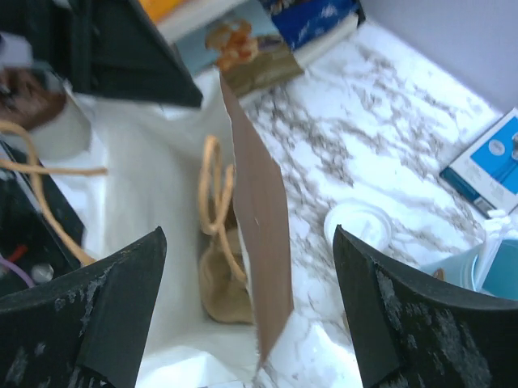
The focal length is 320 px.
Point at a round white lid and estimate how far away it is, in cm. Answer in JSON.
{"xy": [364, 220], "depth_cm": 47.5}
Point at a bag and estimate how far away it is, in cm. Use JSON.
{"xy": [155, 141], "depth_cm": 30.7}
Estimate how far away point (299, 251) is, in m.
0.494
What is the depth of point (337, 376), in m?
0.428
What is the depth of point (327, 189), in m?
0.535
